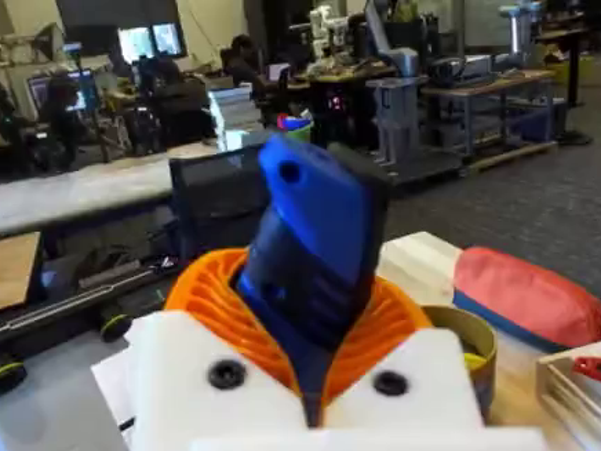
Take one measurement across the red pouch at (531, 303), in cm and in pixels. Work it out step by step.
Physical size: about 10.1 cm
Edge pixels: (515, 337), (547, 270)
Apparent size = sqrt((547 - 515)^2 + (337 - 270)^2) = 74 px
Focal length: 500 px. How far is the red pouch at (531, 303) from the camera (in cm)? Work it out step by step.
Depth = focal length * physical size / apparent size = 500 * 10.1 / 74 = 68.2 cm
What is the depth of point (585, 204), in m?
3.378
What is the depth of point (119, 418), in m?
0.276
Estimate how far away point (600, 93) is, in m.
6.504
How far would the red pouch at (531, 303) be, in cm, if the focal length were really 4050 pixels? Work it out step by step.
Depth = focal length * physical size / apparent size = 4050 * 10.1 / 74 = 552.8 cm
